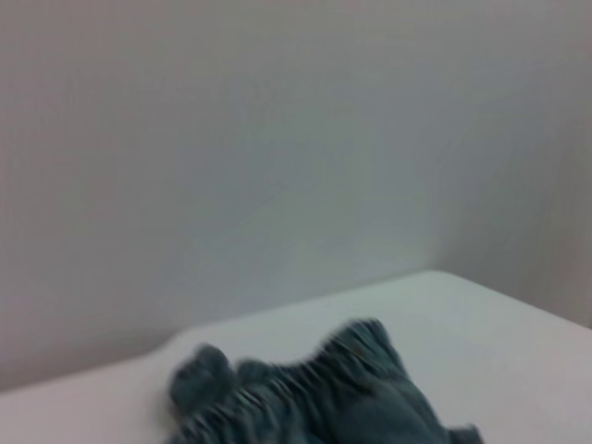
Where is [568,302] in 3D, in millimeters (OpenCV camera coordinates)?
(528, 148, 1081)

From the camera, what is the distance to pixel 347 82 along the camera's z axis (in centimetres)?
52.5

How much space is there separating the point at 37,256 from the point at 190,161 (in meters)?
0.13

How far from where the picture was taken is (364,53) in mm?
528

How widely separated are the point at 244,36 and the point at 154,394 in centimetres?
28.5

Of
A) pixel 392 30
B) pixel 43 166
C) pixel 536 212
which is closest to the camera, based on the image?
pixel 43 166

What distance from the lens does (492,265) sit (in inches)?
32.57

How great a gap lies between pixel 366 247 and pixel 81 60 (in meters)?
0.36

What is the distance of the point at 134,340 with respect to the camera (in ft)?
1.54

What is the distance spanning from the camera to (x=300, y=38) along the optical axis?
47.5cm

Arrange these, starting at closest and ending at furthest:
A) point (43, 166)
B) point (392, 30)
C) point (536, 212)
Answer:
point (43, 166)
point (392, 30)
point (536, 212)

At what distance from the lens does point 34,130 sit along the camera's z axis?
14.37 inches

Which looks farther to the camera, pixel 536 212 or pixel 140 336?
pixel 536 212

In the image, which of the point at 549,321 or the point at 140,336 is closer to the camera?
the point at 140,336

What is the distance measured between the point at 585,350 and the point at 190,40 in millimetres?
467

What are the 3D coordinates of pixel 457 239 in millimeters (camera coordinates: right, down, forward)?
(219, 19, 741)

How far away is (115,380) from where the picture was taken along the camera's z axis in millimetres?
449

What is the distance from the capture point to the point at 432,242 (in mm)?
705

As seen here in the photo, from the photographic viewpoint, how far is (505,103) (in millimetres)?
704

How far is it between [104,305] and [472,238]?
508 mm

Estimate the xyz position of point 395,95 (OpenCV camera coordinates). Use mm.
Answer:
(107, -131, 573)

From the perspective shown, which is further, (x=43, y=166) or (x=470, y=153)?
(x=470, y=153)

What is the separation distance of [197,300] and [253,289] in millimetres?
61
